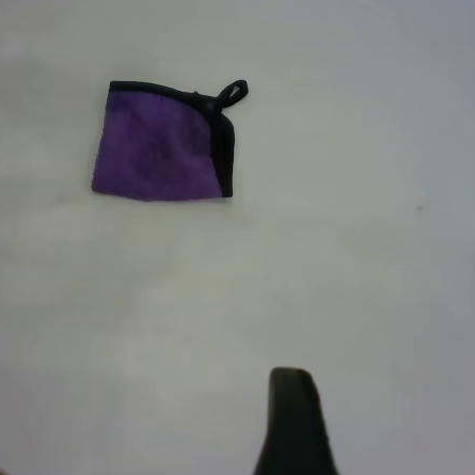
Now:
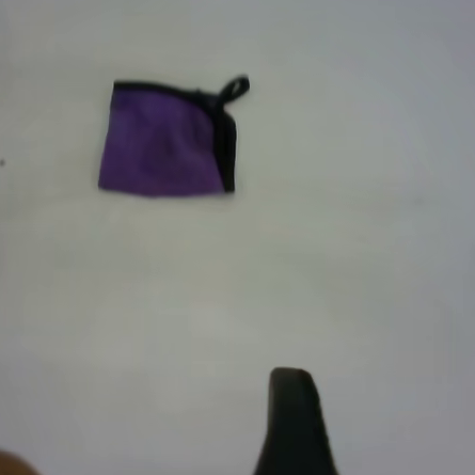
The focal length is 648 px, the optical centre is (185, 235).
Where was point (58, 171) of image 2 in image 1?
[50, 173]
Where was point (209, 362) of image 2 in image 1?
[205, 371]
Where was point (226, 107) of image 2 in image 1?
[224, 111]
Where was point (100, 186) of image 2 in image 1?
[95, 190]
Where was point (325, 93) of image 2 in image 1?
[325, 99]
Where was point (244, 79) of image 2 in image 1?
[243, 84]
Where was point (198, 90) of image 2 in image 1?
[195, 92]
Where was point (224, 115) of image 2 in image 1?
[222, 119]
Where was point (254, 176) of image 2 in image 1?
[253, 181]
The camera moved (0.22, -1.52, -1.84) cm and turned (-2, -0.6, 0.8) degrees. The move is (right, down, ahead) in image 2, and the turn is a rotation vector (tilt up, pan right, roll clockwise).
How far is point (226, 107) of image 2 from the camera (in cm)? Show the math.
In image 1: (224, 111)
Lens distortion: small
With the camera's turn undone = (224, 111) rotated by (2, 0.6, -0.8) degrees = (229, 87)
Disparity in y = 87 − 107 = -20 px
Pixels from centre = 87 − 235 = -148 px
Depth = (focal length × move down − pixels from centre × move ahead) ÷ disparity = (648 × (-1.52) − (-148) × (-1.84)) ÷ (-20) = (-984.96 − 272.32) ÷ (-20) = -1257.28 ÷ (-20) = 62.9 cm
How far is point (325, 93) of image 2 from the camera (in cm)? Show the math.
In image 1: (325, 99)
Lens distortion: small
With the camera's turn undone = (325, 99) rotated by (2, 0.6, -0.8) degrees = (331, 73)
Disparity in y = 73 − 93 = -20 px
Pixels from centre = 73 − 235 = -162 px
Depth = (focal length × move down − pixels from centre × move ahead) ÷ disparity = (648 × (-1.52) − (-162) × (-1.84)) ÷ (-20) = (-984.96 − 298.08) ÷ (-20) = -1283.04 ÷ (-20) = 64.2 cm
